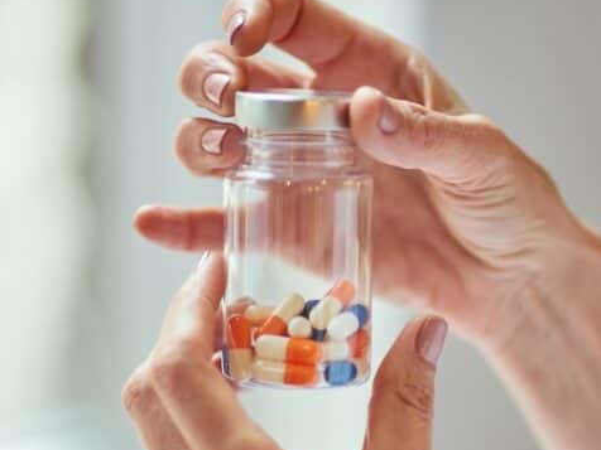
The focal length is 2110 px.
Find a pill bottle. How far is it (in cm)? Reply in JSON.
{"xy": [298, 246], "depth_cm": 76.9}
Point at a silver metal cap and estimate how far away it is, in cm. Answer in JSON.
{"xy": [292, 110], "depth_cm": 69.2}
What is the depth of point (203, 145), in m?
0.758
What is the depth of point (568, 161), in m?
1.109
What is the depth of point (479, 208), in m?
0.782
